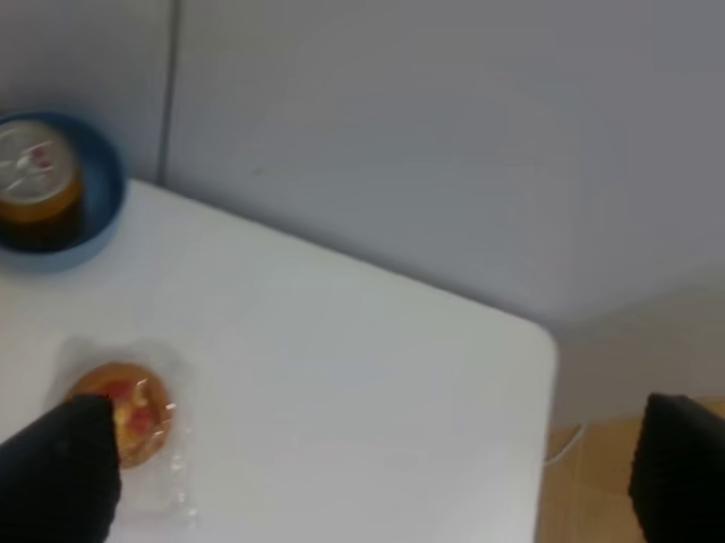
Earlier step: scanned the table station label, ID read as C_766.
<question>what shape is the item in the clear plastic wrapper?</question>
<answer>It's round and flat, like a disc.</answer>
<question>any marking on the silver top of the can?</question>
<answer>Yes, there's a small reddish mark on it.</answer>
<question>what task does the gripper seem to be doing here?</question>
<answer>It looks like a tabletop pick-and-place job, with the open gripper over a white table holding a wrapped item and a can in a blue container.</answer>
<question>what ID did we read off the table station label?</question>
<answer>The station label ID was C_766.</answer>
<question>Is the bowl seen at (100, 192) at a shallower depth than the can seen at (40, 187)?</question>
<answer>No.</answer>
